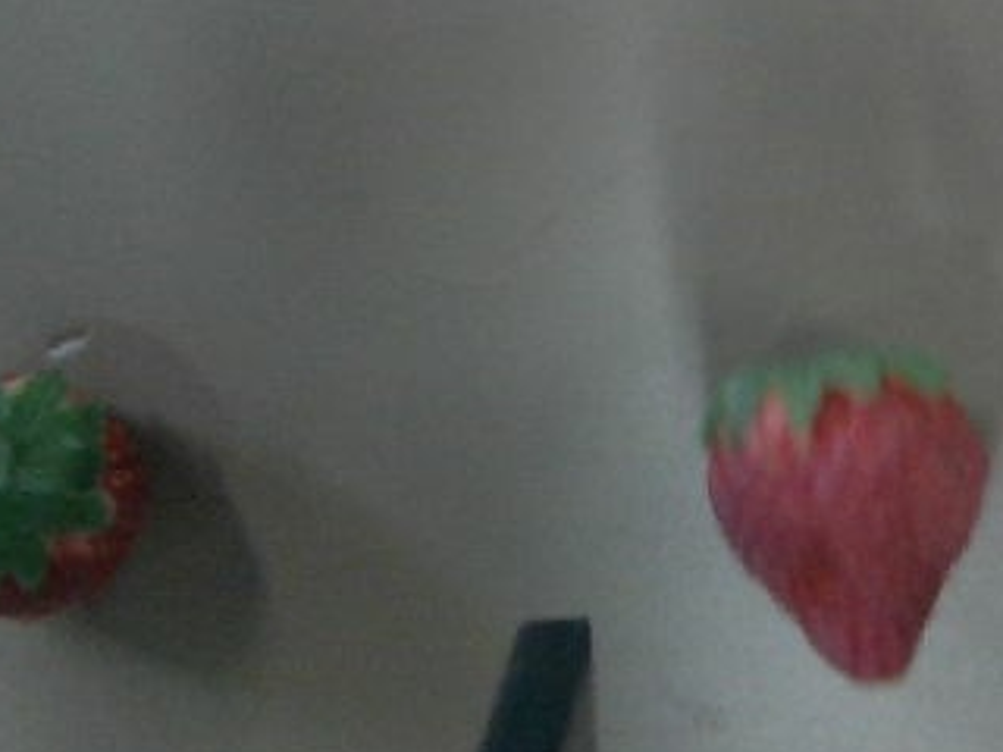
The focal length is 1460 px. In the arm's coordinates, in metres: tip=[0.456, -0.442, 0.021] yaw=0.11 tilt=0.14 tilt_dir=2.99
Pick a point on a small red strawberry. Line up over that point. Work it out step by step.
Small red strawberry: pixel (847, 465)
Going straight down, the gripper lands at: (837, 668)
Error right in the picture ~ 0.002 m
Error up in the picture ~ 0.024 m
Picture right, in the arm's axes = (cos(yaw), sin(yaw)) = (cos(0.11), sin(0.11)) = (0.994, 0.110)
Picture up, in the arm's axes = (-sin(yaw), cos(yaw)) = (-0.110, 0.994)
Move = error right * picture right + error up * picture up = 0.002 * (0.994, 0.110) + 0.024 * (-0.110, 0.994) = (-0.001, 0.024) m
Goal = tip + move = (0.456, -0.442) + (-0.001, 0.024) = (0.455, -0.418) m
Distance to move = sqrt((-0.001)**2 + 0.024**2) = 0.024 m
Lined up to begin with (within 0.02 m)? 0.024 >= 0.02, so no
